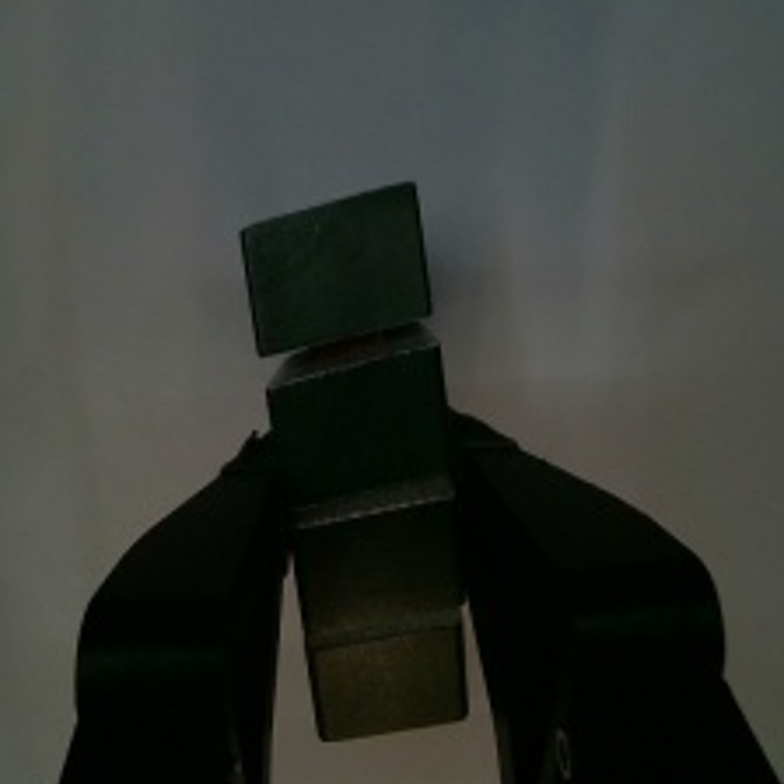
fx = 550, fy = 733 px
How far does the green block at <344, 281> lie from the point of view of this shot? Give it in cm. ~9.5 cm
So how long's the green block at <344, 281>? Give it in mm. ~30 mm
